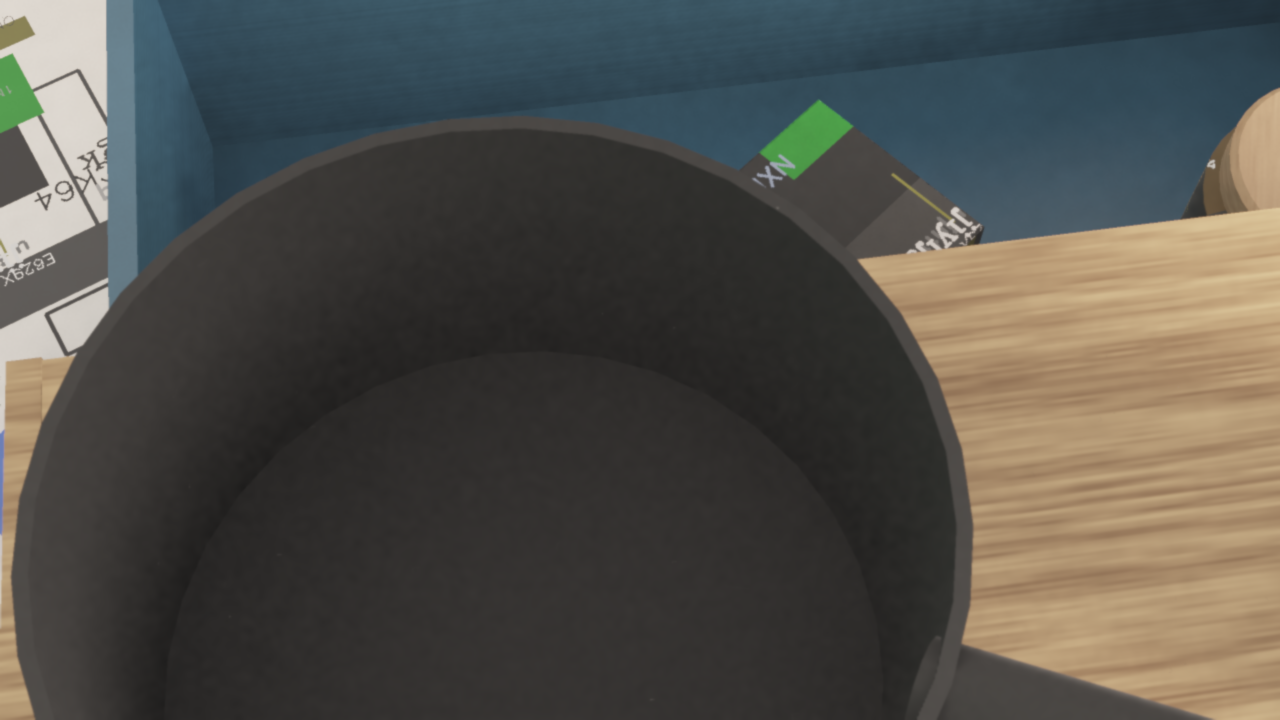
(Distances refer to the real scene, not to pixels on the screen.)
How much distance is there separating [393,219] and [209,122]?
0.29 m

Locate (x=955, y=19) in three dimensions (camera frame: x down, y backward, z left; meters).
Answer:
(-0.121, -0.656, -0.112)

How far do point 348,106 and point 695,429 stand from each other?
0.27 meters

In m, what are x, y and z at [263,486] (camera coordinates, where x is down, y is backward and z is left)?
(0.029, -0.429, 0.088)

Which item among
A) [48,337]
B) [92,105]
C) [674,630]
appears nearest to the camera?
[674,630]

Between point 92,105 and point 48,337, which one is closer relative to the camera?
point 48,337

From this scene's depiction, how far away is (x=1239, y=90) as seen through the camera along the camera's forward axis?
0.67 meters

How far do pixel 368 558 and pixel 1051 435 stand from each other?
0.535ft

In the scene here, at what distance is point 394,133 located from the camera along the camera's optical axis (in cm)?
36.4

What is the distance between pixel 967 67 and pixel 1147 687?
12.68 inches

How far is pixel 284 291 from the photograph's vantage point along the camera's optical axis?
0.39 metres

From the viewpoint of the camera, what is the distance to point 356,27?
0.61m

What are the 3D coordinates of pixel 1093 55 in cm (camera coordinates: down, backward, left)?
(-11.2, -67.9, -16.7)

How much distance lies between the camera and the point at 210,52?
0.61 meters

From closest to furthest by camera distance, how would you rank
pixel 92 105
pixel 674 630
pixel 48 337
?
pixel 674 630
pixel 48 337
pixel 92 105

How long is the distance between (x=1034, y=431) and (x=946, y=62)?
271 mm

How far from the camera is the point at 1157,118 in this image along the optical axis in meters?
0.67

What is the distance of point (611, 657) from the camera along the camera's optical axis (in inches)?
16.12

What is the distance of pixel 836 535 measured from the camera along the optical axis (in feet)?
1.39

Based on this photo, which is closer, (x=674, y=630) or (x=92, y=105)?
(x=674, y=630)

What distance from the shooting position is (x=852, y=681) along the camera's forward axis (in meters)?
0.41

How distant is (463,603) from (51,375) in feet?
0.39

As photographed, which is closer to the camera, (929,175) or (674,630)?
(674,630)
